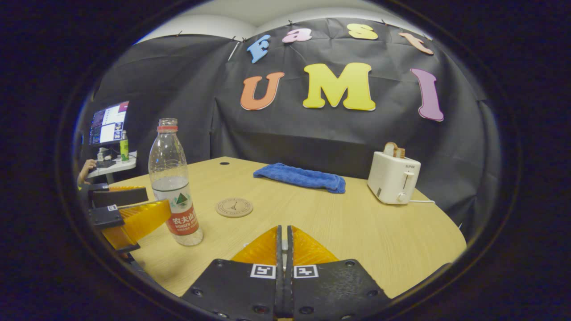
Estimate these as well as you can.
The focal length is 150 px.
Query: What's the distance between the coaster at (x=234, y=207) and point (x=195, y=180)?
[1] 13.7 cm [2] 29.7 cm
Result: 2
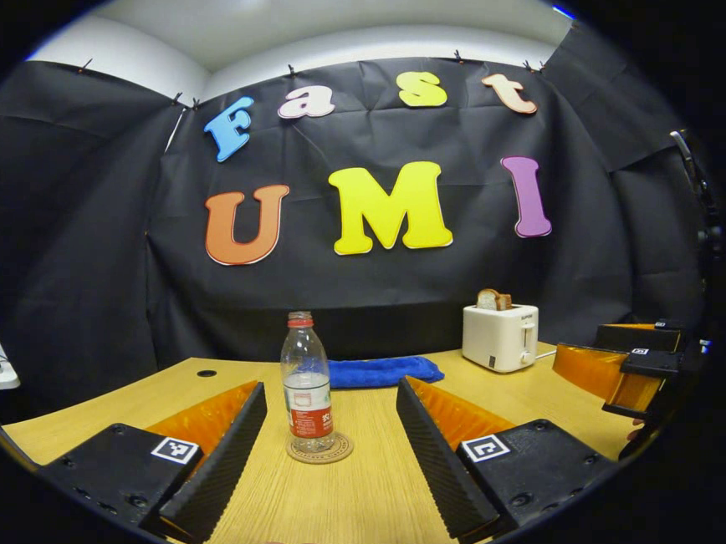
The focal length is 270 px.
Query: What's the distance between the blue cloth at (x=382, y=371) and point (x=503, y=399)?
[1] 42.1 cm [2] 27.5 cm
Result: 2
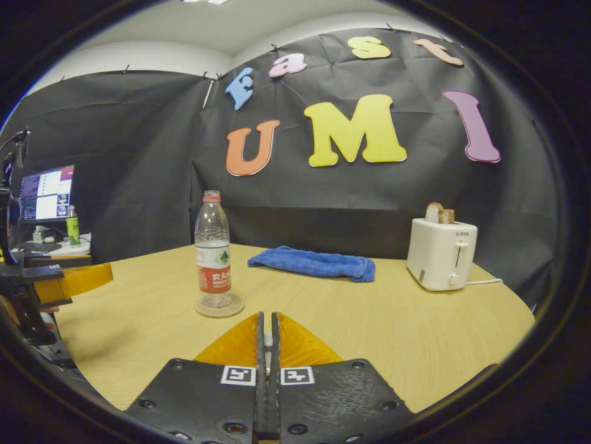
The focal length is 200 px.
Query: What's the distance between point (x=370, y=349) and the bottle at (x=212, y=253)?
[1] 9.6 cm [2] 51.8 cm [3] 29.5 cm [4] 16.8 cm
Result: 3
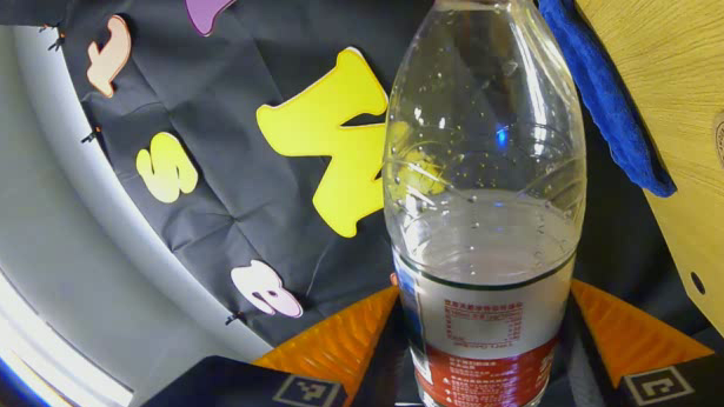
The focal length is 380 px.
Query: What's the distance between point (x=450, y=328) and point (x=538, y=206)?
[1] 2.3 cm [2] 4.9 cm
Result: 2
